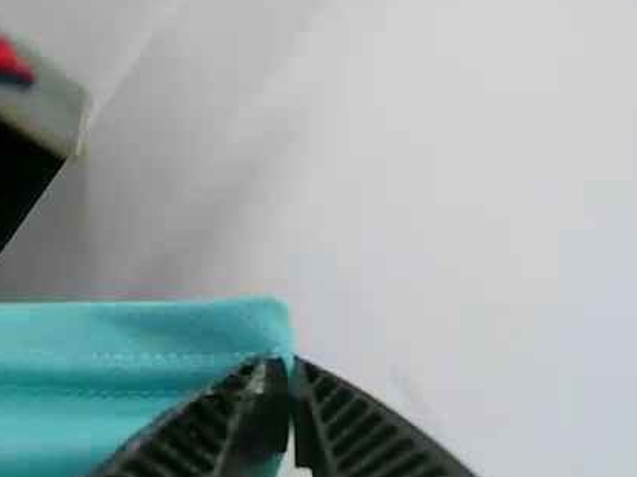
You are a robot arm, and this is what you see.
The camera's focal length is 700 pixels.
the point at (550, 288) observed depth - 59 centimetres
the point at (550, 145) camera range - 65 centimetres
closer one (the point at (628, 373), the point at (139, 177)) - the point at (628, 373)
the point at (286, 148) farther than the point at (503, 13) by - 20 centimetres
